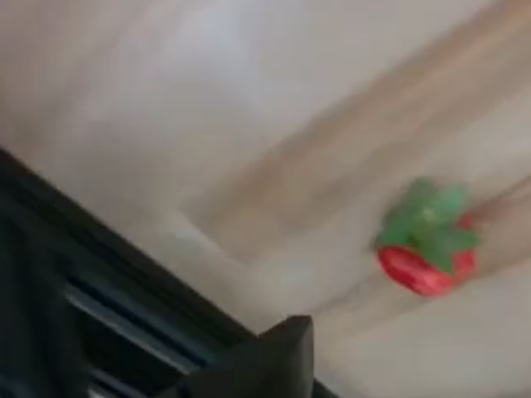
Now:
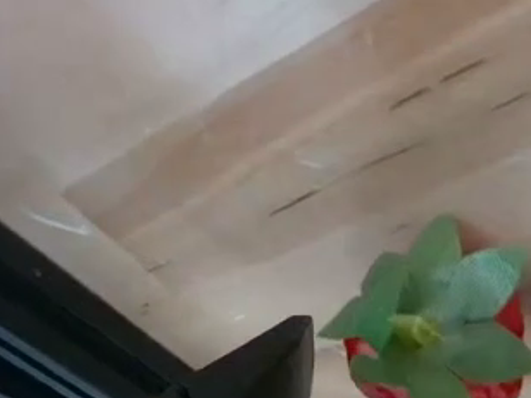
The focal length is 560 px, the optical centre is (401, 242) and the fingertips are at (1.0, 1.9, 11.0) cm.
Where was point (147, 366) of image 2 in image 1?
[223, 329]
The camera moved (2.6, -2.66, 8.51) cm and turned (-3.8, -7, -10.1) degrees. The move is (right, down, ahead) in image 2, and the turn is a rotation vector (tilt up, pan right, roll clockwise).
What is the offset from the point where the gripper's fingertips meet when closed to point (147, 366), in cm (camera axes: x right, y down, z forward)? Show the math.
Same point in image 1: (223, 329)
Lens distortion: small
Without the rotation = (223, 329) rotated by (3.8, 7, 10.1) degrees = (288, 264)
Parallax in x = 288 - 147 = 141 px
Pixels from centre = 288 - 401 = -113 px
Depth = (focal length × move right - pixels from centre × move ahead) / parallax = (560 × 2.6 - (-113) × 8.51) / 141 = (1456 - (-961.63)) / 141 = 2417.63 / 141 = 17.1 cm
Right of the camera = (x - centre x) × depth / focal length = (147 - 401) × 17.1 / 560 = -7.8 cm
Down from the camera = (y - centre y) × depth / focal length = (366 - 242) × 17.1 / 560 = 3.8 cm
Offset = (right, down, depth) - fingertips = (-7.8, 3.8, 17.1) - (1.0, 1.9, 11.0) = (-8.8, 1.9, 6.1) cm
Is that point where the fingertips would close? no
